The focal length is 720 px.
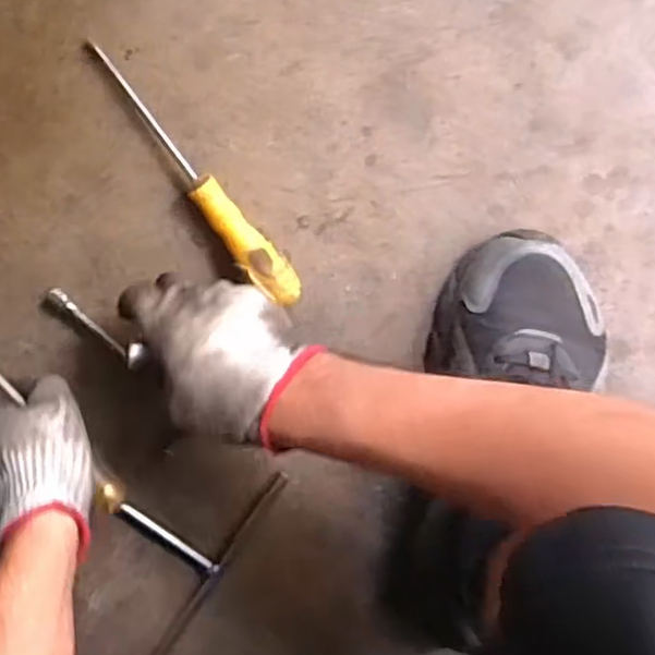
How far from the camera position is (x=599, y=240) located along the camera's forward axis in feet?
1.838

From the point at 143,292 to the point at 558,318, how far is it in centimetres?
27.9

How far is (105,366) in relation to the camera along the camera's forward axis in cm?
56.4

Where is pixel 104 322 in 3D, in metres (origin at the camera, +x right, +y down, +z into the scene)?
(-0.178, -0.004, 0.559)

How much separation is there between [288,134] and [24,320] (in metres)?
0.257

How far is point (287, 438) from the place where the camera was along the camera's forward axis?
0.419 m

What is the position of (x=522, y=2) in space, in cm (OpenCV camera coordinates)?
(14.3, -23.9, 52.2)

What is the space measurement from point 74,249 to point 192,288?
0.437ft

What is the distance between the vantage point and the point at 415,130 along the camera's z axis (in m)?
0.535

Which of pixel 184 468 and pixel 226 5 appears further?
pixel 184 468

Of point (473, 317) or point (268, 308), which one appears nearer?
point (268, 308)

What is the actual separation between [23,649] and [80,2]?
0.425 m

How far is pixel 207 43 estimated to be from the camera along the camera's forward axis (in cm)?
50.5

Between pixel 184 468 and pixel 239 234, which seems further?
pixel 184 468

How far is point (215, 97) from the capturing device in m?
0.516

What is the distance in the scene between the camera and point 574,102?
0.538 metres

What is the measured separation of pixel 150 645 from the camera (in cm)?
61.9

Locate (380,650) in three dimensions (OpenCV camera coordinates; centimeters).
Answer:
(3.3, 23.5, 62.1)

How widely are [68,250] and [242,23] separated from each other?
0.224 meters

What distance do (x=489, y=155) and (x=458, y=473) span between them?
266 millimetres

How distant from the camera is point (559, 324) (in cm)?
52.6
